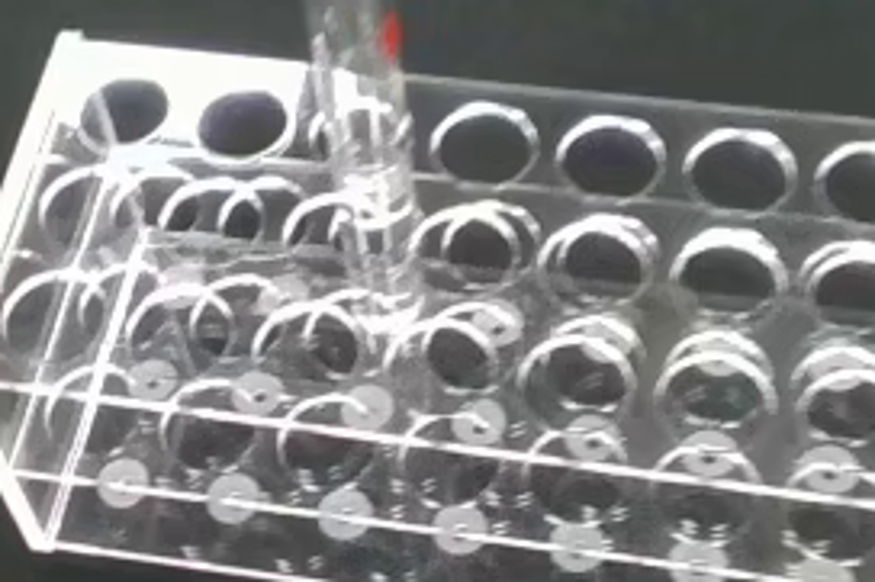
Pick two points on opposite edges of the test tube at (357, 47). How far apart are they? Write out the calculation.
Real size ≈ 1.6 cm
Edge pixels: (312, 52), (398, 43)
Size in the image = √((398 − 312)² + (52 − 43)²) = 86 px
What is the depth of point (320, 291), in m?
0.400
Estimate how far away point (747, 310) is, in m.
0.387
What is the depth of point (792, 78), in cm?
46.6
